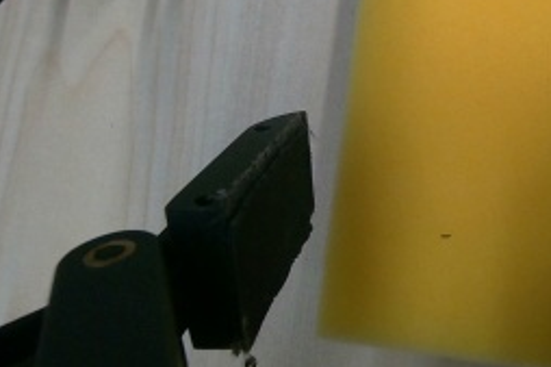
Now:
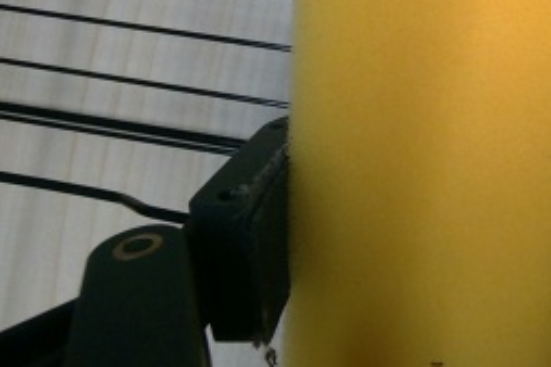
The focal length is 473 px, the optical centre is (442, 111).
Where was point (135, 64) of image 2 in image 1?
out of view
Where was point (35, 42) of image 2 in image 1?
out of view
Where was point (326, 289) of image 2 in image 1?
out of view
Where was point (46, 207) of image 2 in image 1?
out of view
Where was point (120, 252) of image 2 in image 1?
on the gripper
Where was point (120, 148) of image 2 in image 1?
out of view
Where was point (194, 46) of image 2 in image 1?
out of view
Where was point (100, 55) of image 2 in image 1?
out of view
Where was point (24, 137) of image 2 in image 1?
out of view
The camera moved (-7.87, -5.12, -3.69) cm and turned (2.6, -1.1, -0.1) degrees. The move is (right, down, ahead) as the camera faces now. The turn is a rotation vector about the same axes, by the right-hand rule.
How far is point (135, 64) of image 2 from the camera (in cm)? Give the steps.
In image 1: out of view, so can't triangulate
Estimated depth: about 18.9 cm
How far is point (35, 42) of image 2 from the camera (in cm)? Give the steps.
In image 1: out of view, so can't triangulate
Estimated depth: about 19.2 cm
